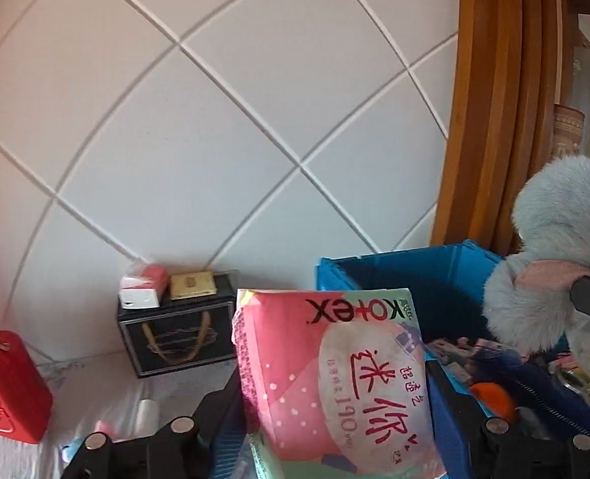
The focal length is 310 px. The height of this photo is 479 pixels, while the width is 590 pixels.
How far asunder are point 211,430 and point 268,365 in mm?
27

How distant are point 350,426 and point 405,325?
0.042 m

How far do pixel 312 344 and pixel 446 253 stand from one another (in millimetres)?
645

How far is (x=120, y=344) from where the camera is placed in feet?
2.465

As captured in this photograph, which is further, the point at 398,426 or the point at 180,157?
the point at 180,157

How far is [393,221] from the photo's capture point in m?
0.892

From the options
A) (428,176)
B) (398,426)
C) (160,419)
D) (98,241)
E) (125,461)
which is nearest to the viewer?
(125,461)

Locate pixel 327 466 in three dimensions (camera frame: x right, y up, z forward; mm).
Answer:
(8, -69, 77)

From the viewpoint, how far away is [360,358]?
95 mm

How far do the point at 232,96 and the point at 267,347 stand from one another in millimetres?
680

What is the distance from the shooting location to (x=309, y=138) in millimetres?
737

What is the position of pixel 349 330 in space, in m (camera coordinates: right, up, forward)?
(0.018, -0.030, 0.099)

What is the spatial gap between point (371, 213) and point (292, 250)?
0.248 meters

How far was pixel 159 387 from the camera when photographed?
63.3cm

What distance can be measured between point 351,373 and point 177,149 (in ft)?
2.256

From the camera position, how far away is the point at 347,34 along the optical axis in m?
0.647

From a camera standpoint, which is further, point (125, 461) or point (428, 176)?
point (428, 176)

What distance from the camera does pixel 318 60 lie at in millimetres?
663

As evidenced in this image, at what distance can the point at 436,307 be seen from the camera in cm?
68.3

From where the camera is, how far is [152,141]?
0.637 metres

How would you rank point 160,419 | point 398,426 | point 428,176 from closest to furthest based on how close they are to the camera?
point 398,426 → point 160,419 → point 428,176

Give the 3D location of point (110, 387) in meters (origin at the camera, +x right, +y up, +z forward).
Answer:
(-0.475, -0.341, 0.614)

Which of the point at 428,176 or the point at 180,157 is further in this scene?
the point at 428,176
